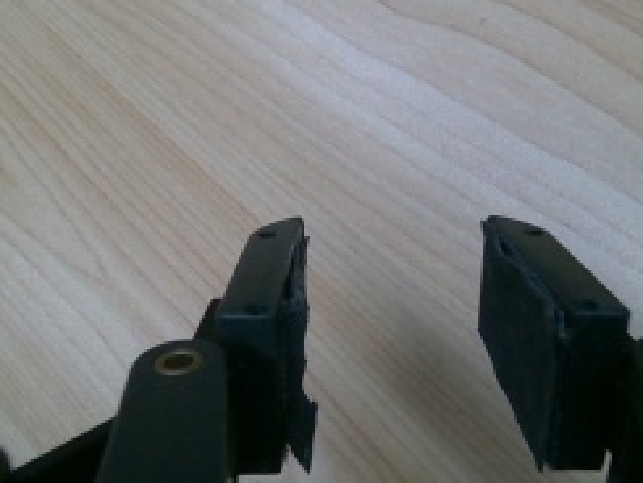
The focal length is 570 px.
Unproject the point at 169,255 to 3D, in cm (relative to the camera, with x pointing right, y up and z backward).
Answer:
(-3.8, -0.4, -14.6)

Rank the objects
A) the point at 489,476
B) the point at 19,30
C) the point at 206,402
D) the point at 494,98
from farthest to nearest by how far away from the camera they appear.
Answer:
1. the point at 19,30
2. the point at 494,98
3. the point at 489,476
4. the point at 206,402

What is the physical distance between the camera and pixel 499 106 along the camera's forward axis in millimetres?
145

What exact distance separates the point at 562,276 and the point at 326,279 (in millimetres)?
69

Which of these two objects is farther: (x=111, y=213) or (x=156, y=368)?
(x=111, y=213)

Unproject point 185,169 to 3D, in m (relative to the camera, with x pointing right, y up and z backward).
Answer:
(-0.036, 0.019, -0.152)

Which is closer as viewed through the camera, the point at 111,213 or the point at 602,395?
the point at 602,395

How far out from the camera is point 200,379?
0.221 ft

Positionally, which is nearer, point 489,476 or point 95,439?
point 95,439

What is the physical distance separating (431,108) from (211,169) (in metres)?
0.06

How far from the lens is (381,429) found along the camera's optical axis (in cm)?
12.6

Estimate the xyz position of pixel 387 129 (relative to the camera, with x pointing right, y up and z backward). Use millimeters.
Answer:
(17, 29, -147)

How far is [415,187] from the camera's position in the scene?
0.14 m

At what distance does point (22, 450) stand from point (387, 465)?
85mm

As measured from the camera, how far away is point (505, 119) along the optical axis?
0.14 metres

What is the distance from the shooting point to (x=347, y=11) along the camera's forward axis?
0.524ft

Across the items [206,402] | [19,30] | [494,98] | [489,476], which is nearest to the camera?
[206,402]

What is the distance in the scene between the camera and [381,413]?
0.13 m

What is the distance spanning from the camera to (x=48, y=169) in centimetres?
15.9

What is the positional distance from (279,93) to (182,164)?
0.03 m

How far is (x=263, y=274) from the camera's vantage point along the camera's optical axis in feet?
0.27

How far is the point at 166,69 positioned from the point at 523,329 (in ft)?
0.41

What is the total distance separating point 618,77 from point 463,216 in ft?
0.18
